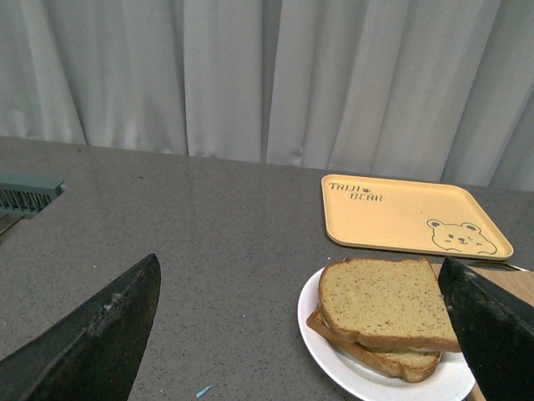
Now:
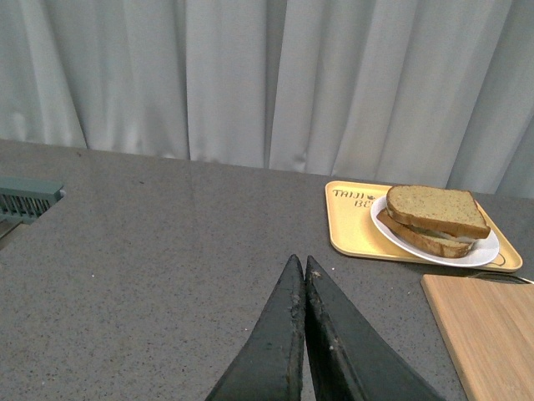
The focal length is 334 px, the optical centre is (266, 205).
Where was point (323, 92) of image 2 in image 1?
[318, 87]
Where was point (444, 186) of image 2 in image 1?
[438, 179]
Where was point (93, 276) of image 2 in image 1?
[95, 266]
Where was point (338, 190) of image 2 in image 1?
[334, 184]
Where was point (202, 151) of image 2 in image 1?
[200, 146]
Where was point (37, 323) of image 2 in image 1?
[41, 311]
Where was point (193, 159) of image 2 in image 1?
[191, 154]
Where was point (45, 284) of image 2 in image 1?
[48, 274]
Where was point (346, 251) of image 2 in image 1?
[342, 241]
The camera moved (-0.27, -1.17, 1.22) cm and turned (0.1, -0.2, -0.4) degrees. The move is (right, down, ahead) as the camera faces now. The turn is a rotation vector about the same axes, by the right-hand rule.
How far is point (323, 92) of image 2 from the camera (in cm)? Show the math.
Match in image 1: (318, 87)
Lens distortion: small
With the camera's turn undone = (318, 87) rotated by (-0.1, 0.2, 0.4) degrees = (320, 88)
Shift in y = 88 - 92 = -4 px, too small to triangulate
Estimated depth ≈ 65.3 cm
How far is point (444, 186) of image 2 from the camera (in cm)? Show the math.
Match in image 1: (438, 179)
Lens distortion: small
With the camera's turn undone = (438, 179) rotated by (-0.1, 0.2, 0.4) degrees = (440, 181)
Shift in y = 181 - 186 = -5 px, too small to triangulate
Estimated depth ≈ 73.0 cm
